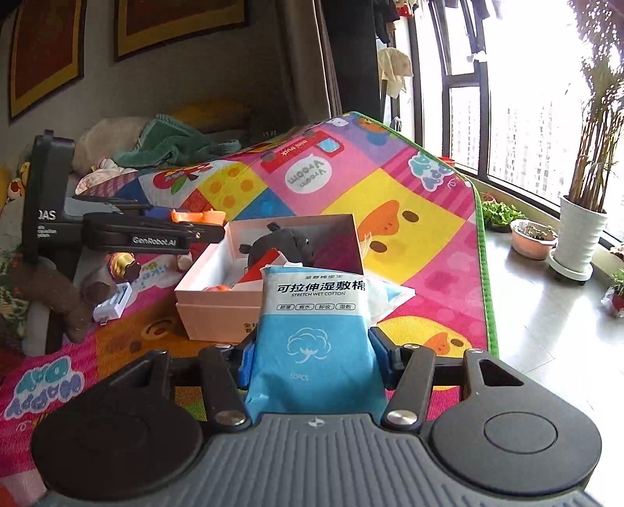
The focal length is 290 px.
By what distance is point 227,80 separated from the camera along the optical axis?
103.7 cm

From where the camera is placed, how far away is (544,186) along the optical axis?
1.69m

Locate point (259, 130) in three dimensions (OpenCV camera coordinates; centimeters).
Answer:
(-21.8, -50.4, 100.0)

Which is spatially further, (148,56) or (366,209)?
(148,56)

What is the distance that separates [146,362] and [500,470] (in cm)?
9.5

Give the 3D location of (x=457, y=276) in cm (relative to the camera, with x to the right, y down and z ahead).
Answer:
(19.5, 1.6, 37.2)

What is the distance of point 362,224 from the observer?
0.49 metres

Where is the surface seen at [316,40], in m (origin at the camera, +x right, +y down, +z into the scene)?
(-0.003, -0.624, 0.635)

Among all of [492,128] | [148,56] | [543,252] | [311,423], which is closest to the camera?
[311,423]

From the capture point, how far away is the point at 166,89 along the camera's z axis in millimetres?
1019

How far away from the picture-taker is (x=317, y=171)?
51.4 cm

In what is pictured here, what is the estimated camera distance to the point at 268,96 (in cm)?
103.8

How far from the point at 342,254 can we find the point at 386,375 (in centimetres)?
27.4

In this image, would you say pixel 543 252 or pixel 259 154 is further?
pixel 543 252

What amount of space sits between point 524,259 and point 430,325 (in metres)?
1.58

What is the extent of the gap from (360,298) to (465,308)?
10.21 inches

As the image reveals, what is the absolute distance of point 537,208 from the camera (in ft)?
5.48

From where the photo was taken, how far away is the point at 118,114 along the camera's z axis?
1.01 m

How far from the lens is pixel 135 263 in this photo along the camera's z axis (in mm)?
434

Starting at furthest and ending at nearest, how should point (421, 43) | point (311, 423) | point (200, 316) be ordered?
point (421, 43), point (200, 316), point (311, 423)

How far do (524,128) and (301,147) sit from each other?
226.0 centimetres

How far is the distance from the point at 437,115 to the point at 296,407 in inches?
139.49
